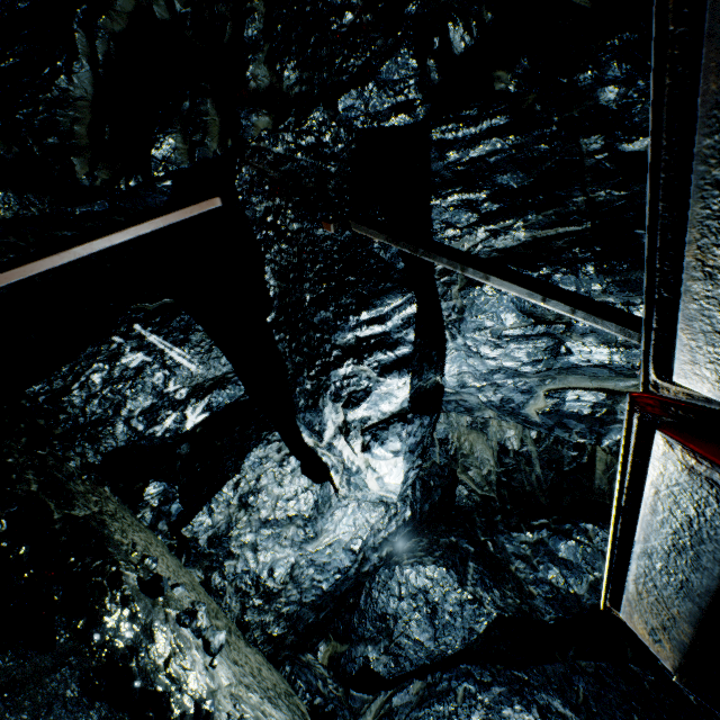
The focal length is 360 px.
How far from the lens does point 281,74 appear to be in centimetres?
317

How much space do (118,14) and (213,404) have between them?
19.5 feet

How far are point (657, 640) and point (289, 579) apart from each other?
21.7ft

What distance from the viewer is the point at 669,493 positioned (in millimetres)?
1347

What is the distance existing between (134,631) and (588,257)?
6.33m

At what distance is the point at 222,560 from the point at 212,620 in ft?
4.25

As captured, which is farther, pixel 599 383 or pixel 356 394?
pixel 599 383

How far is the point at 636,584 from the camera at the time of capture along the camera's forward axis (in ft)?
5.93

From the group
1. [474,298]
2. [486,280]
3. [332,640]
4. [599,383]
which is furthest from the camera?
[332,640]

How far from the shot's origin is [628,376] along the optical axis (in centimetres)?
517

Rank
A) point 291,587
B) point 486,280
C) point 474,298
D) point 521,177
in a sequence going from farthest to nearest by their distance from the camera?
point 291,587 → point 474,298 → point 521,177 → point 486,280

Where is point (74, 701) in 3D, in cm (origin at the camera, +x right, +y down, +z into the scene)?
(-184, 221, 233)

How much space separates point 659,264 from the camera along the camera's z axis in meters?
1.12

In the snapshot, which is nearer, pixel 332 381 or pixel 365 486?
pixel 332 381

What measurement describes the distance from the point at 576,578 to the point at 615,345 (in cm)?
518

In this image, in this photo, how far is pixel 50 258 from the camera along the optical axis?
351 centimetres

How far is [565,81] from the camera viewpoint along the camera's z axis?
3670mm

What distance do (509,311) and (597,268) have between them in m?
1.15

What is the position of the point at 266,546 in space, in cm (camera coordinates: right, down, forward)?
(-185, 366, 707)

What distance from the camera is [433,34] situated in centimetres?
279

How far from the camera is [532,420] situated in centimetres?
648

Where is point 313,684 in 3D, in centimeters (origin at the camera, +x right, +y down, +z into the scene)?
(-87, 605, 671)

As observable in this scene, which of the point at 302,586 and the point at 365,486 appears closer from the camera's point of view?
the point at 365,486
